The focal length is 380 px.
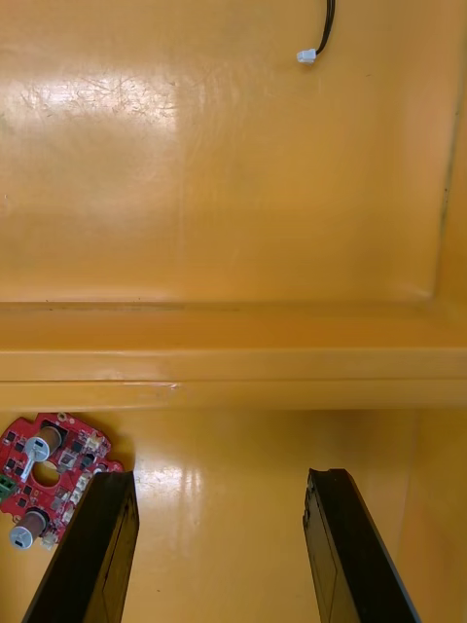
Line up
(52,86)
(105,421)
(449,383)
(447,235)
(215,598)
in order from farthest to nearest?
(215,598) → (105,421) → (447,235) → (52,86) → (449,383)

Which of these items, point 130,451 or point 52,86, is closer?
point 52,86

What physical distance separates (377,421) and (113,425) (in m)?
0.17

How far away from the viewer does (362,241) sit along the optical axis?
0.730 ft

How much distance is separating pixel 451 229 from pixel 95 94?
210 mm

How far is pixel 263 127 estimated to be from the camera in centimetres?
20.6

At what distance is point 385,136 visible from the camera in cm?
20.9

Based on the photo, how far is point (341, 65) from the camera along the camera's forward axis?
19.9cm

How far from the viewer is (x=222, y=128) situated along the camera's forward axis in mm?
206

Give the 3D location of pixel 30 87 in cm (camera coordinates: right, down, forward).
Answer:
(-10.1, -11.2, 19.8)

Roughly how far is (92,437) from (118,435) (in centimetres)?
1.8

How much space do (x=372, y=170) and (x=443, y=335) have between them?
97 mm

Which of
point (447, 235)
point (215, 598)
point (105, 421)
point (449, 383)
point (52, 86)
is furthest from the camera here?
point (215, 598)

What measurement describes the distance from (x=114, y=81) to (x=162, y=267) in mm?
101

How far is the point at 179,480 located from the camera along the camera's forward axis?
0.842 feet

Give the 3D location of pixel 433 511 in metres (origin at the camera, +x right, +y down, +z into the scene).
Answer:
(0.131, 0.131, 0.237)

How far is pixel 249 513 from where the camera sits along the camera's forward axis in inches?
10.43

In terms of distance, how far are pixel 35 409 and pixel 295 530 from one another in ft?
0.66

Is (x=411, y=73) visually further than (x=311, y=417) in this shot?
No

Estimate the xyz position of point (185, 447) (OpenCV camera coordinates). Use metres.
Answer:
(-0.026, 0.095, 0.251)

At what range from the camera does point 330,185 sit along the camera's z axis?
214 millimetres

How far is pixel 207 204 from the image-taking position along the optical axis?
21.5 centimetres

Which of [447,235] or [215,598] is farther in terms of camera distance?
[215,598]
